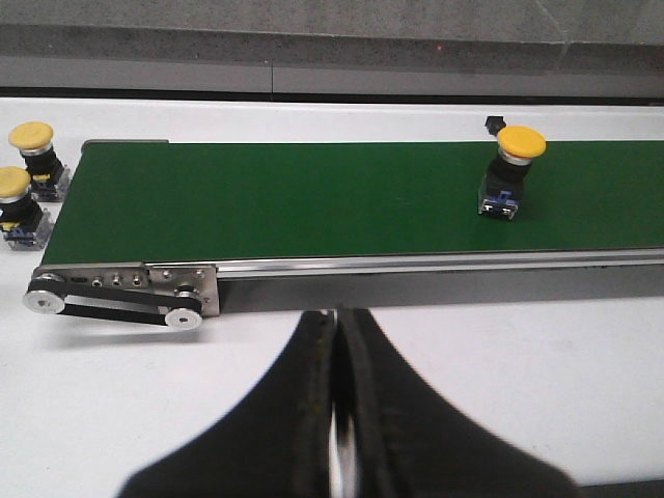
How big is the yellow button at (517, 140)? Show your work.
True span ≈ 3.9 cm
Opposite edges: (497, 137), (546, 145)
Apparent span = √((546 − 497)² + (145 − 137)²) = 50 px
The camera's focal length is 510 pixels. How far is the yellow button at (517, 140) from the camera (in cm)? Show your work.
Distance from the camera = focal length × true span / apparent span = 510 × 3.9 / 50 = 39.8 cm
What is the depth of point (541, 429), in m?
0.388
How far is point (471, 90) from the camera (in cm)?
69.0
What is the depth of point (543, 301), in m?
0.475
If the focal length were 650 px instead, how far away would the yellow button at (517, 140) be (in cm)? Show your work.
Distance from the camera = focal length × true span / apparent span = 650 × 3.9 / 50 = 50.7 cm
